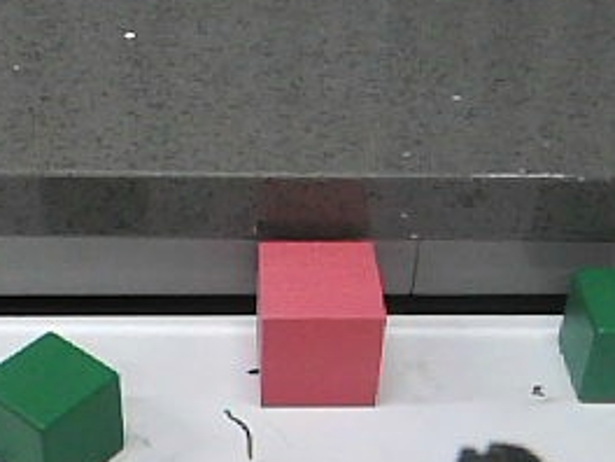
**Tell me how far into the scene pixel 420,395 sits, measured from the camera.
A. 0.586 m
B. 0.882 m**
A

**Tell me how far into the scene pixel 103,444 sits, measured from the camera.
A. 0.530 m
B. 0.191 m
C. 0.115 m
D. 0.318 m**
A

**Tell me how far into the scene pixel 448,264 sits, measured from the camera.
A. 0.085 m
B. 0.320 m
C. 0.165 m
D. 0.621 m**
D

**Tell me how far into the scene pixel 408,162 sits, measured from the camera.
A. 1.043 m
B. 0.331 m
C. 0.587 m**
C

